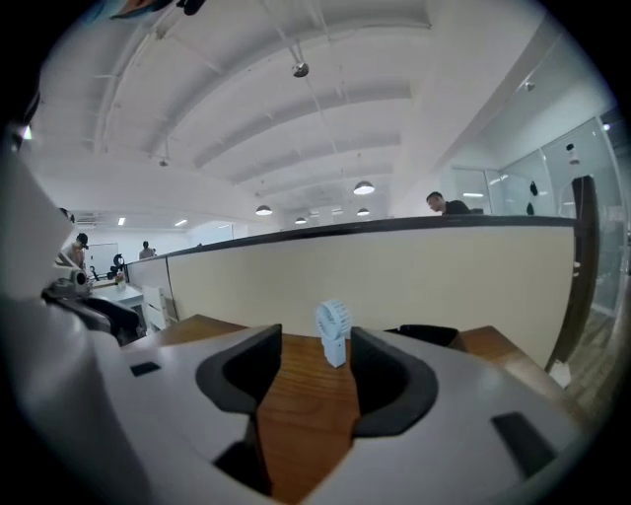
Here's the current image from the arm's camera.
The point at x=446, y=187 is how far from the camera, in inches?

82.9 in

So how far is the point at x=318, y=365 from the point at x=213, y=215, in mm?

5413 mm

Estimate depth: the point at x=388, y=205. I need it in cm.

502.8 cm

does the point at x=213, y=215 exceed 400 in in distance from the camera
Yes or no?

no

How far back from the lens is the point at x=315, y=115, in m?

2.418 m

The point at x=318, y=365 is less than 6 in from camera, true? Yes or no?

no

